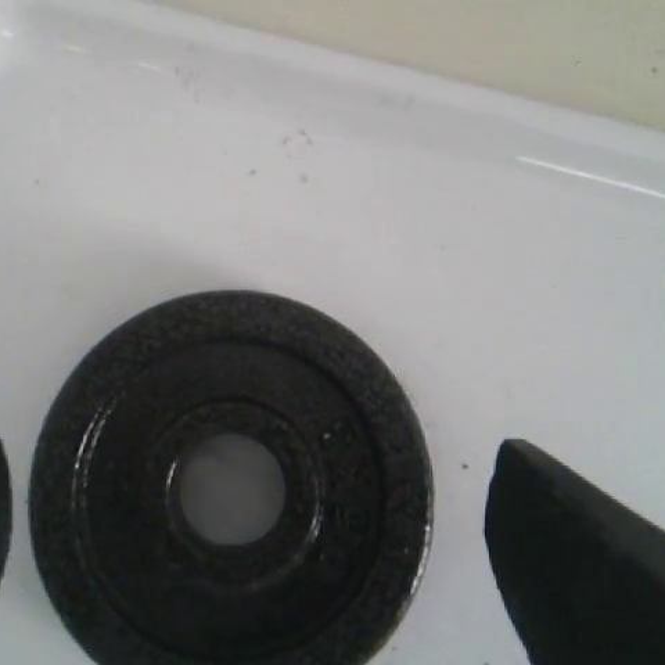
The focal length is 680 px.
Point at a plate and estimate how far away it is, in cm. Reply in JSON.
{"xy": [365, 457], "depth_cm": 14.8}
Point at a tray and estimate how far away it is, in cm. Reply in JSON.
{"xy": [234, 182], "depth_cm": 17.9}
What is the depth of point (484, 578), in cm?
16.4
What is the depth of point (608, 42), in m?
0.181
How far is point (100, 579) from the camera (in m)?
0.150
